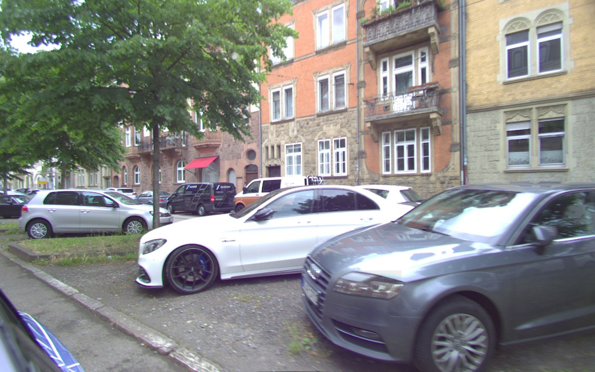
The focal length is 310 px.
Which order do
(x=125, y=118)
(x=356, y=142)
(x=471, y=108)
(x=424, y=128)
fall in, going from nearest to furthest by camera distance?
(x=125, y=118), (x=471, y=108), (x=424, y=128), (x=356, y=142)

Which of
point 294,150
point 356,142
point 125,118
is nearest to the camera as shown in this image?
point 125,118

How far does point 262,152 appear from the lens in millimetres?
20412

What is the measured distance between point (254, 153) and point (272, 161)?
10.5 feet

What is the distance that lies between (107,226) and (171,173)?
62.6ft

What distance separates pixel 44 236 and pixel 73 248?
2.80 meters

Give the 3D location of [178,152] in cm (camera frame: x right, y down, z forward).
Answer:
(-929, -258, 2522)

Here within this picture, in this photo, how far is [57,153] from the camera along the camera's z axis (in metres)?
11.3

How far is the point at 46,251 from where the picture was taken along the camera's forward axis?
21.7ft

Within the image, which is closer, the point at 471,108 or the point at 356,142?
the point at 471,108

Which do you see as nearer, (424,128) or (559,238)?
(559,238)

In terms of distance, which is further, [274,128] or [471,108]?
[274,128]

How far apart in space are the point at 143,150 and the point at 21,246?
81.9ft

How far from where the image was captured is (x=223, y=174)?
902 inches

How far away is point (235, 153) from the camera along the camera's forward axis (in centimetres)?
2212

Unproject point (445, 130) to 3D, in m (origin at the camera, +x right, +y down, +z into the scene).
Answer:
(6.59, -2.27, 13.39)

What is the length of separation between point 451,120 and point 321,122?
22.2ft

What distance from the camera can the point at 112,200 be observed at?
916cm

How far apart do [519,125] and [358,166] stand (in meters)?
6.86

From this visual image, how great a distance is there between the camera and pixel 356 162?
16.2 metres

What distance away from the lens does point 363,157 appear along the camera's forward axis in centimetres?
1570

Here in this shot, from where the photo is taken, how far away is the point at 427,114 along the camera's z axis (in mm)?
13139

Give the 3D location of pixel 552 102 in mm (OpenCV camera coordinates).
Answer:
(9536, -2951, 11342)
